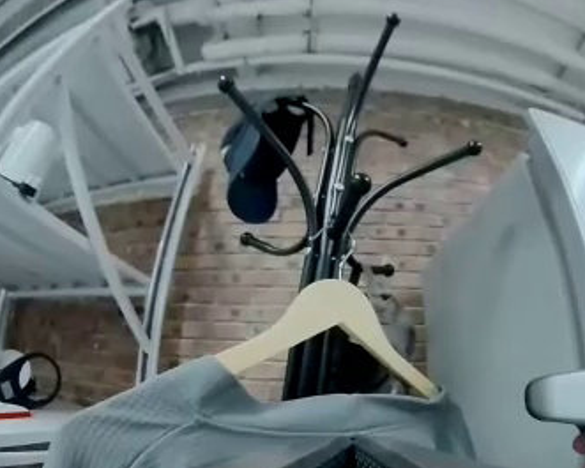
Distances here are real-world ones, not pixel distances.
Measured point to point, pixel (x=578, y=341) and pixel (x=262, y=286) are 31.5 inches apart.
In the real scene, pixel (x=527, y=234) and pixel (x=554, y=103) are separated by 57.7 inches, point to point.
Of pixel (x=294, y=158) and pixel (x=225, y=269), the one farther from the camera is pixel (x=294, y=158).
Pixel (x=554, y=103) lies at roughly 39.8 inches from the camera.
Between pixel (x=578, y=341) and pixel (x=527, y=234), the one that lies farther from the camera is pixel (x=527, y=234).
Measured from the camera, pixel (x=451, y=159) is 12.7 inches away.
The estimated depth of pixel (x=262, y=286) from the camera is 33.6 inches.
